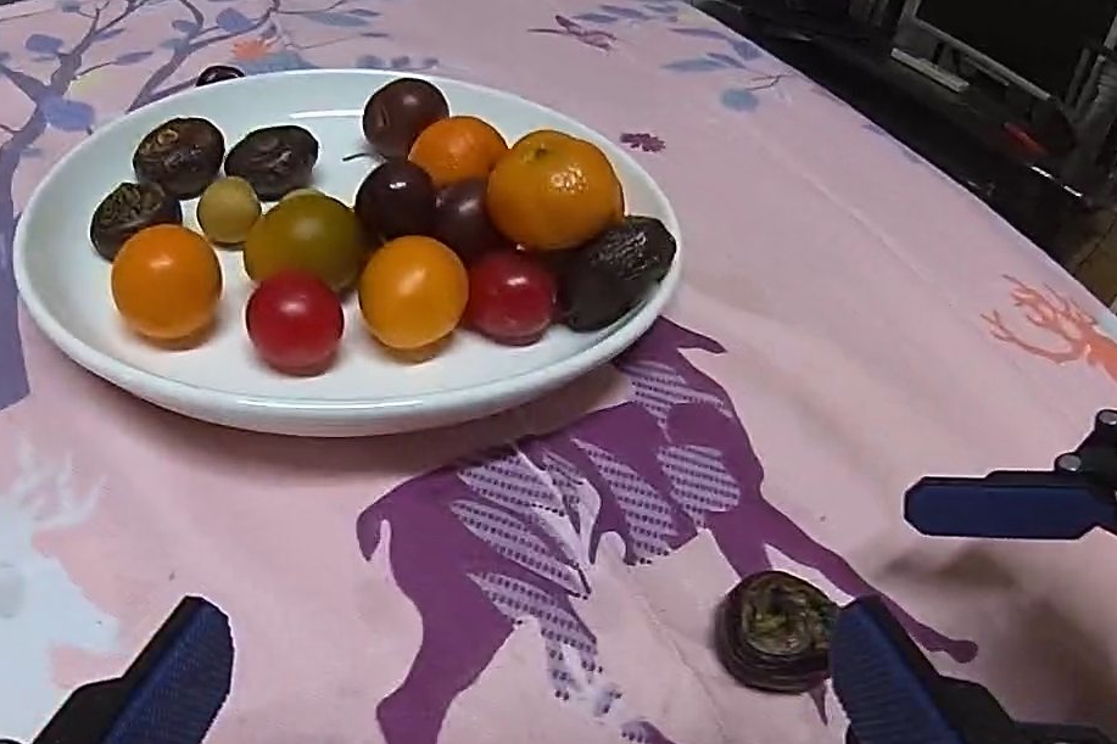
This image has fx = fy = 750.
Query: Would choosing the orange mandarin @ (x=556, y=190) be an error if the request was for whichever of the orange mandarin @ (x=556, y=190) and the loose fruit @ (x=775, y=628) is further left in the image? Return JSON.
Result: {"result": "no"}
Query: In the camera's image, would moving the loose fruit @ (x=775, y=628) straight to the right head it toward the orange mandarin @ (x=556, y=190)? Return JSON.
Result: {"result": "no"}
